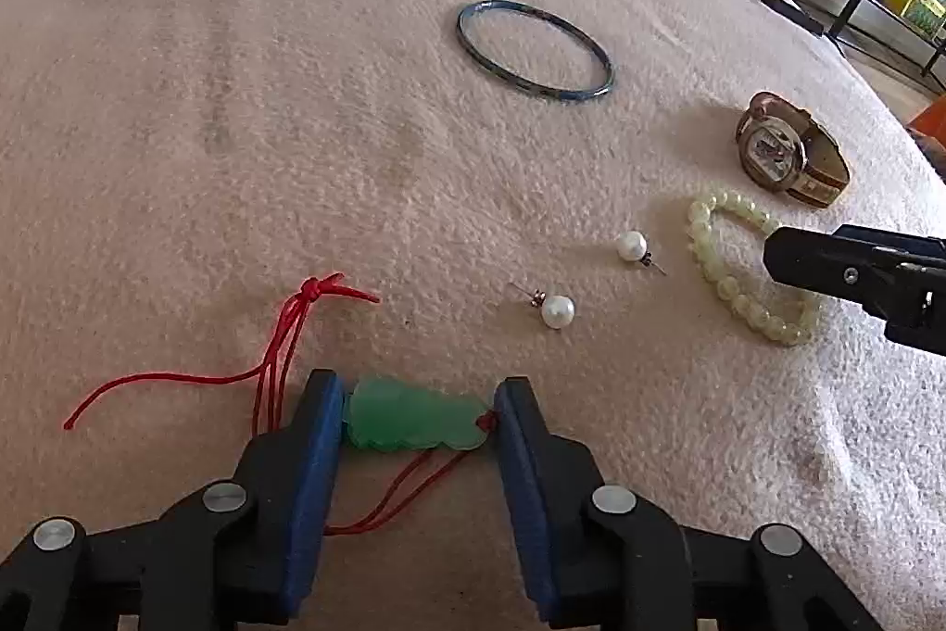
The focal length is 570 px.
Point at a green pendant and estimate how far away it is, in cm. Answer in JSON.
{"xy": [389, 416], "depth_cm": 11.5}
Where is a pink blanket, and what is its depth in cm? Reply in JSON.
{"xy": [168, 107], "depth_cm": 15.9}
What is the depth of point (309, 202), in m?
0.149
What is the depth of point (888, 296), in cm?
11.8
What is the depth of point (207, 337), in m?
0.119
